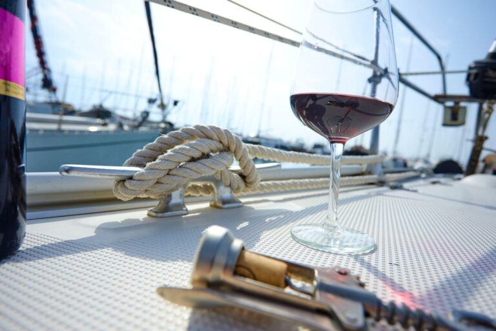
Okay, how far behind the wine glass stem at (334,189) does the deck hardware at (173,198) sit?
6.4 cm
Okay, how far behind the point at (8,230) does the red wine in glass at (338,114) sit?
7.4 cm
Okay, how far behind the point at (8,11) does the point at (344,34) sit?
9.6 cm
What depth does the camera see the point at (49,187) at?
38.2 cm
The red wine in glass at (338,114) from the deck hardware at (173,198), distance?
18.9 cm
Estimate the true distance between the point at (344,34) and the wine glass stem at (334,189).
13.6 cm
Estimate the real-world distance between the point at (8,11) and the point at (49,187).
19.6 cm
